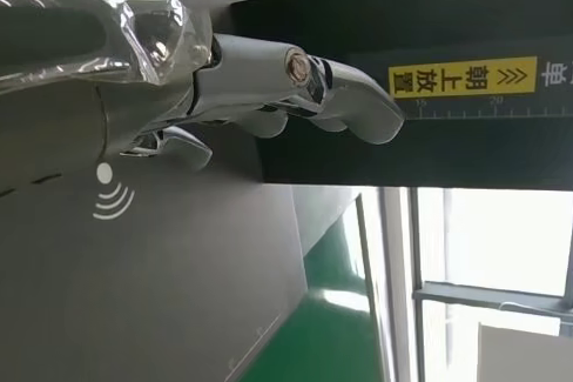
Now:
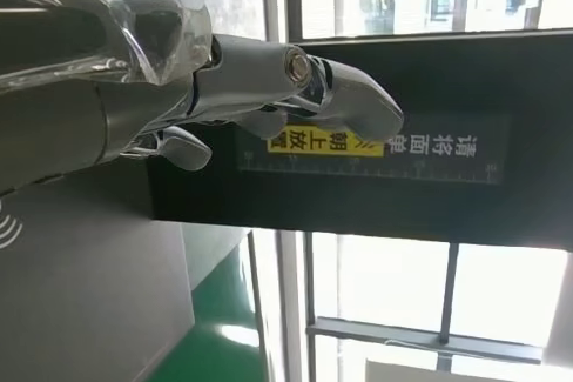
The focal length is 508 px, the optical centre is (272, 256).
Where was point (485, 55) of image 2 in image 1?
out of view
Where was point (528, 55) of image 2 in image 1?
out of view
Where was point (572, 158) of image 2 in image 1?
out of view
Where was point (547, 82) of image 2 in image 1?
out of view
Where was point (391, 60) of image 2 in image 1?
out of view
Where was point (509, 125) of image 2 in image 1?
out of view
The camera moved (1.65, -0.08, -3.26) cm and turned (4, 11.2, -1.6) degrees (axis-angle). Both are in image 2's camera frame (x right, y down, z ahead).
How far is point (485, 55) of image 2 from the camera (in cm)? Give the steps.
Same point in image 1: out of view, so can't triangulate
Depth by eye ≈ 30.9 cm
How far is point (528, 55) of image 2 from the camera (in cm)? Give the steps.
Same point in image 1: out of view, so can't triangulate
Depth by eye ≈ 30.1 cm
